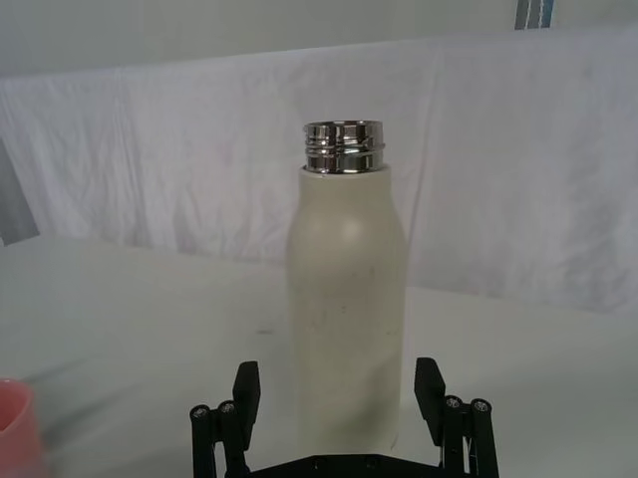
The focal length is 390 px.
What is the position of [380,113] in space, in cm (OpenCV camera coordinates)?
(7.7, -17.6, 52.0)

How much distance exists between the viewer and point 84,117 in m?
0.728

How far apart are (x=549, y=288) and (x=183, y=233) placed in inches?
23.72

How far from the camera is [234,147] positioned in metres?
0.628

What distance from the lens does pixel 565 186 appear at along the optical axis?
47.3 cm

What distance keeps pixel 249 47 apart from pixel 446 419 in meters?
0.780

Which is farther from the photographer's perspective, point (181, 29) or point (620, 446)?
point (181, 29)

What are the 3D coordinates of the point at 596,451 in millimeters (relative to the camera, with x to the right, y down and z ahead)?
(193, 146, 274)

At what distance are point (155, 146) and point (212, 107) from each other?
0.146m

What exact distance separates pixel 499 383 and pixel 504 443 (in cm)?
6.9

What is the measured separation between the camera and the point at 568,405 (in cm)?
31.7

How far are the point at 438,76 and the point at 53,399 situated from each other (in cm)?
53.6

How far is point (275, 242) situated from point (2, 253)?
20.92 inches

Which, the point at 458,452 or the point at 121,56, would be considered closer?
the point at 458,452

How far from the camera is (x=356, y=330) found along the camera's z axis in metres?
0.201

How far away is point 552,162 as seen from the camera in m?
0.469

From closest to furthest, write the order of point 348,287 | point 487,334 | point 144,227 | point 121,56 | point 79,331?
point 348,287 < point 487,334 < point 79,331 < point 144,227 < point 121,56

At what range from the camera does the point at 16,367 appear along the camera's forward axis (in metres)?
0.396

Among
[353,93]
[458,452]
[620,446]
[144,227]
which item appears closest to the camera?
[458,452]

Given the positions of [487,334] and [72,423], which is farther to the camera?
[487,334]

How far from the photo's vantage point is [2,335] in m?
0.457

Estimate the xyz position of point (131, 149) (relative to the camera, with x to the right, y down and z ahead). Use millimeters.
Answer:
(-349, -174, 712)

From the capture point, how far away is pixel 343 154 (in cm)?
18.6
